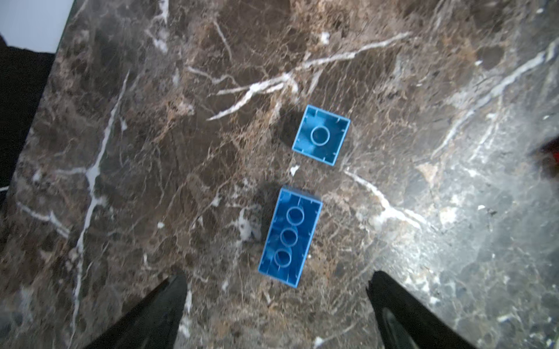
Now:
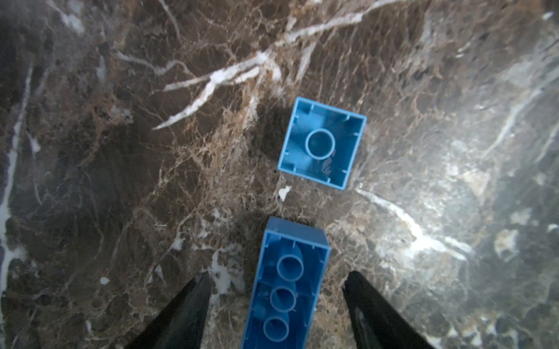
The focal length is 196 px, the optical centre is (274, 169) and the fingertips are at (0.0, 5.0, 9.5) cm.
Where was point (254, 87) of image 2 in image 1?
[279, 96]
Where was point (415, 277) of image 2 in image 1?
[383, 237]
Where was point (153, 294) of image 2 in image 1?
[195, 237]
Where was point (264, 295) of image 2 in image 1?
[275, 238]
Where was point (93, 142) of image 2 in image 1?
[164, 126]
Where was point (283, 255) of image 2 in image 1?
[291, 207]
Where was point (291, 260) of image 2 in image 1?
[296, 211]
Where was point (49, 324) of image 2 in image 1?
[116, 255]
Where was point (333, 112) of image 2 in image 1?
[330, 116]
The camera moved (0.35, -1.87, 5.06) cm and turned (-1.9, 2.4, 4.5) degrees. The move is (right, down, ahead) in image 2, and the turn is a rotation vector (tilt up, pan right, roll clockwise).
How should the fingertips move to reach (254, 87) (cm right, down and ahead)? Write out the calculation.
Match in image 1: (279, 96)
Lens distortion: small
Corrected for the turn = (279, 96) rotated by (1.9, -2.4, -4.5) degrees = (265, 89)
Shift in x = 265 - 254 = 11 px
Pixels from centre = 265 - 274 = -9 px
Depth = (focal length × move right - pixels from centre × move ahead) / shift = (196 × 0.35 - (-9) × 5.06) / 11 = (68.6 - (-45.54)) / 11 = 114.14 / 11 = 10.4 cm
Right of the camera ≈ -1.1 cm
Down from the camera ≈ -4.1 cm
Offset = (right, down, depth) - fingertips = (-1.1, -4.1, 10.4) - (0.0, 5.0, 9.5) = (-1.1, -9.1, 0.9) cm
Would the fingertips close on that exact spot? no
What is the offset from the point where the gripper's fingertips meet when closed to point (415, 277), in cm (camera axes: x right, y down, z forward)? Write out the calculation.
Match in image 1: (383, 237)
Lens distortion: small
Corrected for the turn = (383, 237) rotated by (1.9, -2.4, -4.5) degrees = (376, 220)
Shift in y = 220 - 277 = -57 px
Pixels from centre = 220 - 169 = 51 px
Depth = (focal length × move down - pixels from centre × move ahead) / shift = (196 × (-1.87) - 51 × 5.06) / (-57) = (-366.52 - 258.06) / (-57) = -624.58 / (-57) = 11.0 cm
Right of the camera ≈ 8.0 cm
Down from the camera ≈ 5.7 cm
Offset = (right, down, depth) - fingertips = (8.0, 5.7, 11.0) - (0.0, 5.0, 9.5) = (8.0, 0.7, 1.5) cm
Would the fingertips close on that exact spot? no
